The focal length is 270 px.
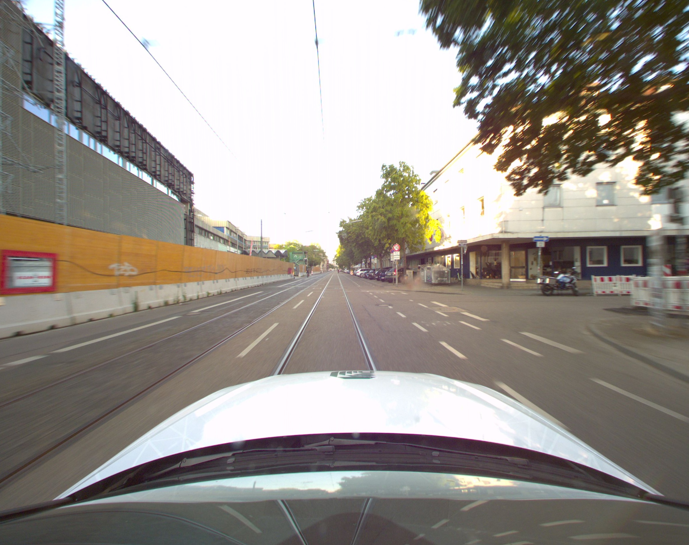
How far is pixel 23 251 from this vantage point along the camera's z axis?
7.21 m

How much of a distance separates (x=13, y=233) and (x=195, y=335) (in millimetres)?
5529

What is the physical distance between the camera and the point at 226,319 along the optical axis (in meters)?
8.62

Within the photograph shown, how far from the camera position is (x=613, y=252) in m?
17.0

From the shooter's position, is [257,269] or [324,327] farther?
[257,269]

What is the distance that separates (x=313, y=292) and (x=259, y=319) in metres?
10.2

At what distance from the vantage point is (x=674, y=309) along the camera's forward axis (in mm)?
8671

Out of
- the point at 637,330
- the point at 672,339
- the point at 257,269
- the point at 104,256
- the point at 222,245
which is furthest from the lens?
the point at 222,245

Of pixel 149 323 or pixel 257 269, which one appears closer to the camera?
pixel 149 323

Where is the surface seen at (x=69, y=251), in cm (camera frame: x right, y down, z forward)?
(-848, -64, 845)

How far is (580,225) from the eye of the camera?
17.0m

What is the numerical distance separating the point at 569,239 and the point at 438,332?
16698 millimetres

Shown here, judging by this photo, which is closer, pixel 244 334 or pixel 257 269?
pixel 244 334

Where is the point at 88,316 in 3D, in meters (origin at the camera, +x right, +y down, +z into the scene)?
(-8.32, 1.41, 8.92)

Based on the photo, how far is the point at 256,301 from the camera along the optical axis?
13433 millimetres

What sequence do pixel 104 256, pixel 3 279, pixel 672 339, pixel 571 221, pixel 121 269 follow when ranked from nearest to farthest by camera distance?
pixel 672 339, pixel 3 279, pixel 104 256, pixel 121 269, pixel 571 221

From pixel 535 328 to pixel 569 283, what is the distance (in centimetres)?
1045

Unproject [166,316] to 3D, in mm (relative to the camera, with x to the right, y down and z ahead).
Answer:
(-6351, 1540, 9782)

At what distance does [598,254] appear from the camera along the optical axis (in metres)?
19.1

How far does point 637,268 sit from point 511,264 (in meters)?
6.84

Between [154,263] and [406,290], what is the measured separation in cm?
1478

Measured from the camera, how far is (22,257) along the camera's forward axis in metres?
7.16

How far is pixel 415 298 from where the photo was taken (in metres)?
13.6
